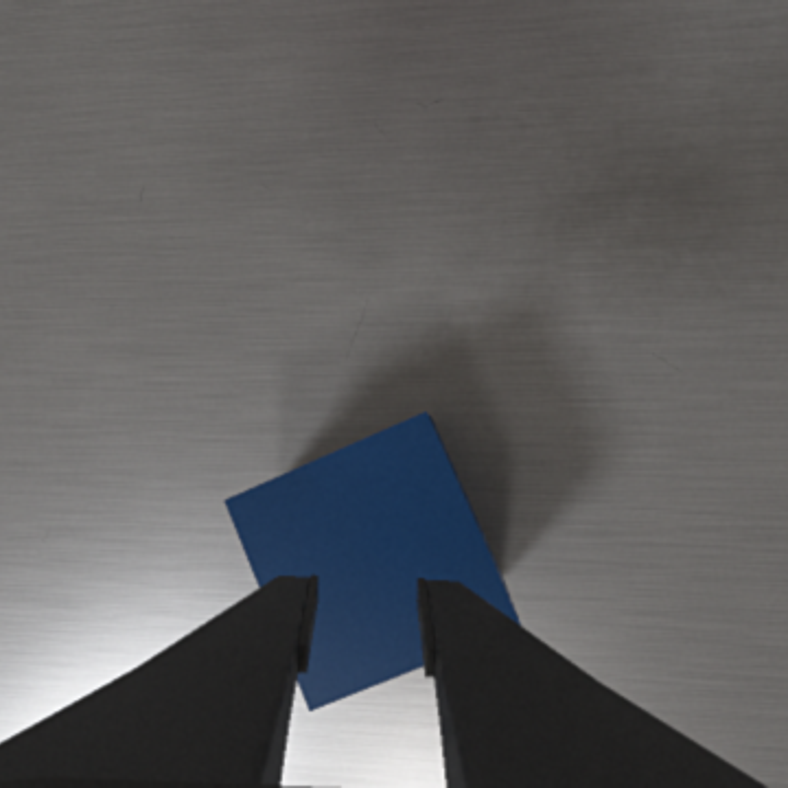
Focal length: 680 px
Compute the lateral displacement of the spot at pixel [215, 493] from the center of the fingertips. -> 4.5 centimeters to the left.
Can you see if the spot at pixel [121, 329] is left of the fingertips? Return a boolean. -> True
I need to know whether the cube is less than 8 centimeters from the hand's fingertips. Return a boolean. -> True
